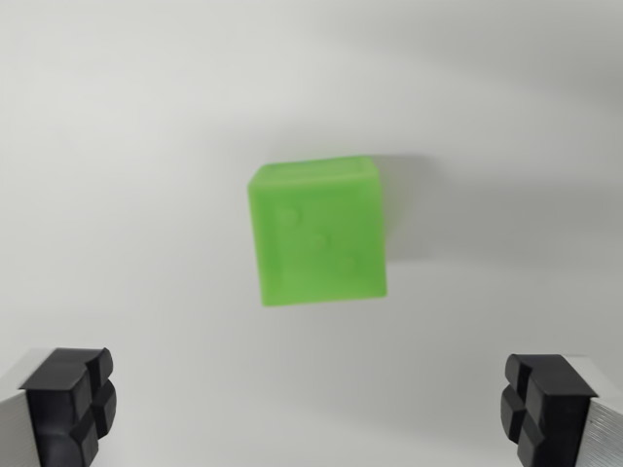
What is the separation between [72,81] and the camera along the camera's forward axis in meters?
0.23

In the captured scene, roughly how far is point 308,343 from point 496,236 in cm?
11.6

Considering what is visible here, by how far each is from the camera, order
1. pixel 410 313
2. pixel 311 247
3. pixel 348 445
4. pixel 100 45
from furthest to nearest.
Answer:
pixel 348 445
pixel 410 313
pixel 100 45
pixel 311 247

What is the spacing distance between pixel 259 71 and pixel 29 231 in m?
0.14

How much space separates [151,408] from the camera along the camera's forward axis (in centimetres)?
28.3

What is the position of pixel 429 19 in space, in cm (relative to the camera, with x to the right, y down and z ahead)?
(5.1, -9.9, 22.8)

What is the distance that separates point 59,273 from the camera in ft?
0.86

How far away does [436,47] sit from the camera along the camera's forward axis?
232 millimetres

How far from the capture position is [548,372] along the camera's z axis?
0.323 feet

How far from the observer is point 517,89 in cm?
23.7

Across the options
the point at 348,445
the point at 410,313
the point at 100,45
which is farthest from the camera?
the point at 348,445

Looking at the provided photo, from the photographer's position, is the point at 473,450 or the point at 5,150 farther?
the point at 473,450

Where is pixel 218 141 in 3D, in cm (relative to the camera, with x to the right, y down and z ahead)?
(-5.0, -4.6, 24.3)

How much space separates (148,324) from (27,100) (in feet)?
0.41

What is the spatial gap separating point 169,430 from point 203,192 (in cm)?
14.2

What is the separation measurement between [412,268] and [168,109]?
0.480 feet

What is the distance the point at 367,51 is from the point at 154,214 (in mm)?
133

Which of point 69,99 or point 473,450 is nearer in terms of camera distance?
point 69,99

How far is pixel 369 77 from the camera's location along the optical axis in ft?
0.77

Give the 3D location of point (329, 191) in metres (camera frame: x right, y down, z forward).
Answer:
(0.004, -0.018, 0.197)

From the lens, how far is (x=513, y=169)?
0.810ft

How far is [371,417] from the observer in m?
0.28
